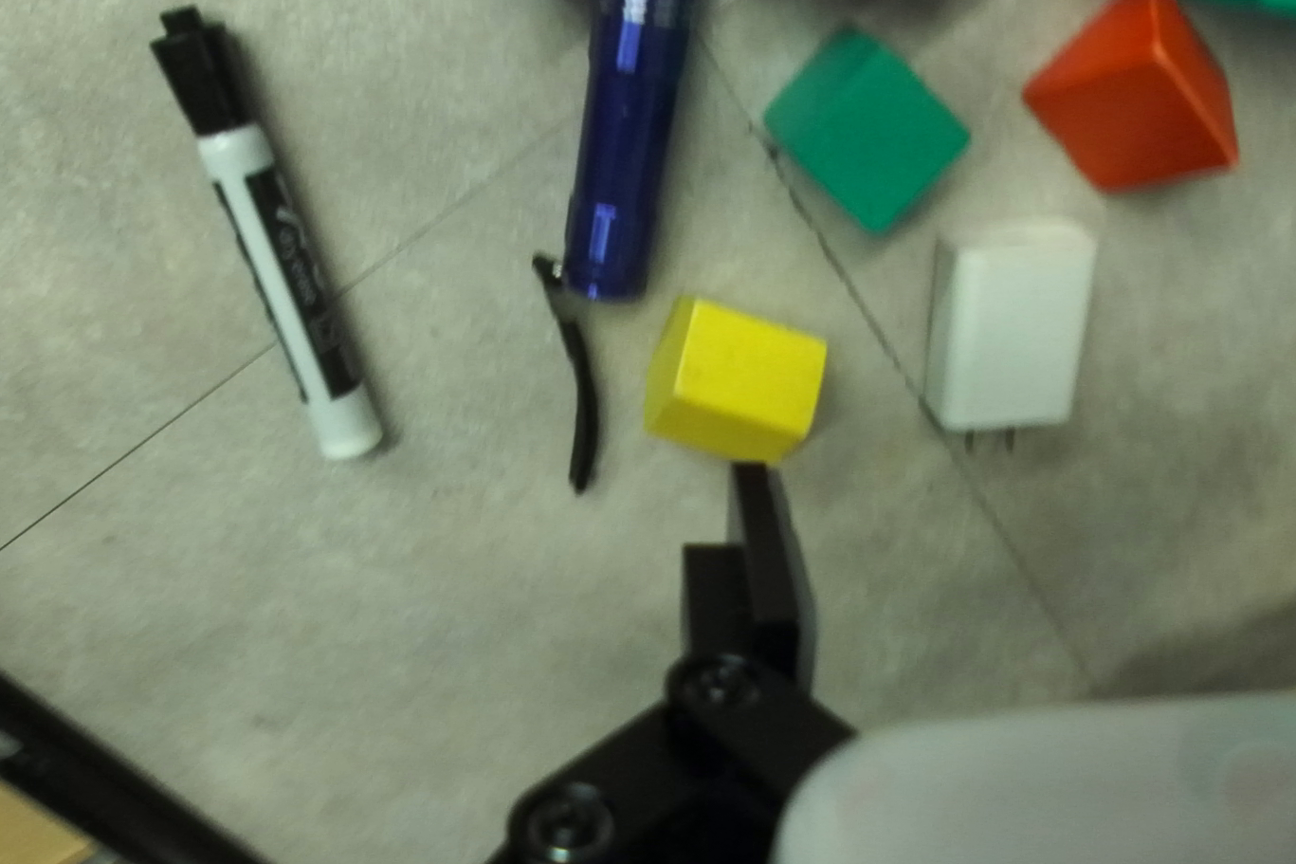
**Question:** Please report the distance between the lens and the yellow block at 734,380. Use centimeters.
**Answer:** The yellow block at 734,380 lies at roughly 27.2 cm from the camera.

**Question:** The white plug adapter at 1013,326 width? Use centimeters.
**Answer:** Edge to edge, the white plug adapter at 1013,326 spans 4.3 cm.

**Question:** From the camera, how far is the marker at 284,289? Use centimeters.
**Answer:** The estimated depth of the marker at 284,289 from the camera is 26.9 cm.

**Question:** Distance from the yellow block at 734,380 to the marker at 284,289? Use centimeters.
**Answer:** From the marker at 284,289 to the yellow block at 734,380 it is 12.2 cm.

